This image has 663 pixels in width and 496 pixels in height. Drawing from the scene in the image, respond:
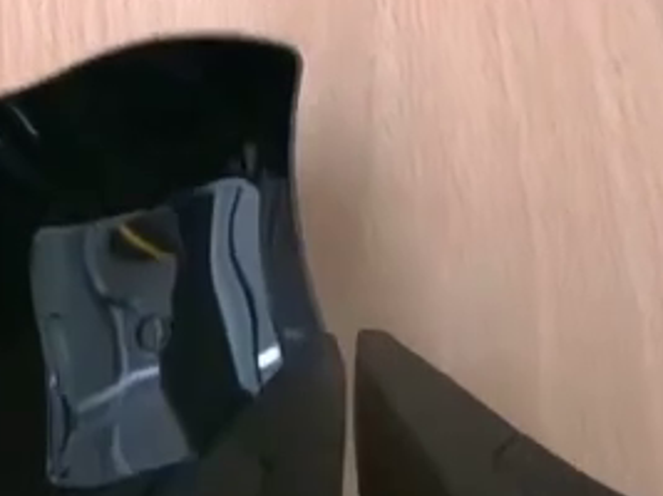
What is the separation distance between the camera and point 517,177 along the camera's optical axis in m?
0.14

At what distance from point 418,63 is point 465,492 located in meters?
0.10

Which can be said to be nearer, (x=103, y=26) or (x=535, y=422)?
(x=535, y=422)

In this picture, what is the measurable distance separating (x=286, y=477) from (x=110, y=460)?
0.09 meters

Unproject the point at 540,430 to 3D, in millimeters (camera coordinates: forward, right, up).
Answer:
(134, 34, -30)

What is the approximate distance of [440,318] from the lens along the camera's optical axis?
142mm

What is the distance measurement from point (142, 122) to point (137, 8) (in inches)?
1.62

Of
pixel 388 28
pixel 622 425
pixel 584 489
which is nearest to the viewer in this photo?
pixel 584 489

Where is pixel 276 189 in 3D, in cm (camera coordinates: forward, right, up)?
(14.7, -1.0, 1.1)

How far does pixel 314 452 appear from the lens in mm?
71

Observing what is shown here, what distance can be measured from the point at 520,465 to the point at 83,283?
0.11 meters

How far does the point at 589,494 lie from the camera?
0.07 meters

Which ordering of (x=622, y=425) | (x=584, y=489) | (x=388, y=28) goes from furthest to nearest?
(x=388, y=28) > (x=622, y=425) > (x=584, y=489)

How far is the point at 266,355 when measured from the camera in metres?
0.14

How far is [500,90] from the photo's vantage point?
0.15m

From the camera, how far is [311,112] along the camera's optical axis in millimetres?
155

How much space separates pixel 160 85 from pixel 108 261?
0.127ft

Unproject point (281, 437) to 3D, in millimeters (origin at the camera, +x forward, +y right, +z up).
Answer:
(73, -5, -17)

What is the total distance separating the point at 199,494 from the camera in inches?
2.46

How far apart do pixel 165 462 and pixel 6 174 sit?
2.41 inches

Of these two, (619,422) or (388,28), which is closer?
(619,422)

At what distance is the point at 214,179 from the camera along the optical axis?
0.15 metres
